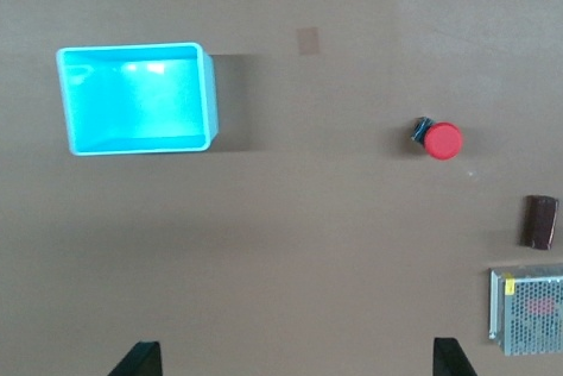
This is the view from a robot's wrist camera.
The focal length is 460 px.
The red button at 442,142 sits fourteen inches from the gripper's fingertips.
